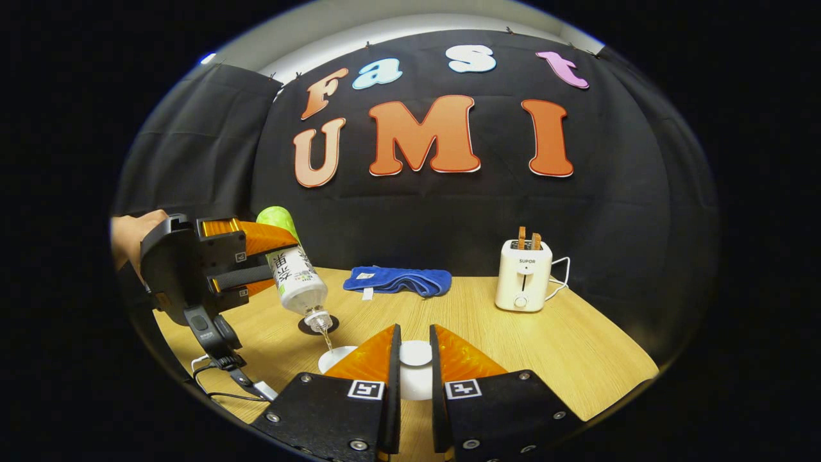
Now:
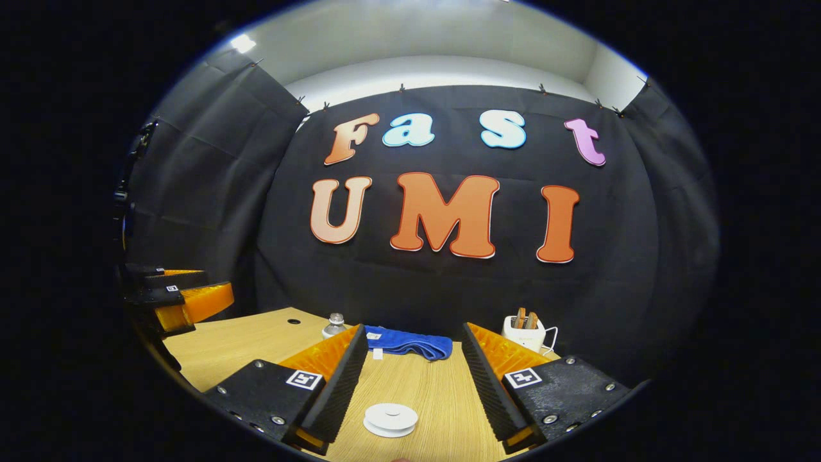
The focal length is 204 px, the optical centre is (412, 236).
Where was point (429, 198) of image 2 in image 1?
[402, 122]
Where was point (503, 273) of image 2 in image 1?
[494, 188]
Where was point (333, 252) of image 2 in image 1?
[319, 195]
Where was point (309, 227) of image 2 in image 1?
[294, 177]
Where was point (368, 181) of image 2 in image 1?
[342, 121]
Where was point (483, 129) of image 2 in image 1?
[451, 60]
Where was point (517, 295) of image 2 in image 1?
[516, 215]
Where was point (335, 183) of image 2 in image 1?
[312, 132]
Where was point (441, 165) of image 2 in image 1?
[411, 93]
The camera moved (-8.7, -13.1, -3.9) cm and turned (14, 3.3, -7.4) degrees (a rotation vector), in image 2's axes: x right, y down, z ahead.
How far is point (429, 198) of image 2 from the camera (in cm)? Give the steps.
Match in image 1: (402, 122)
Lens distortion: too large to triangulate
Depth by eye: about 75.8 cm
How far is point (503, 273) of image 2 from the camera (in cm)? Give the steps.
Match in image 1: (494, 188)
Lens distortion: too large to triangulate
Depth by eye: about 64.9 cm
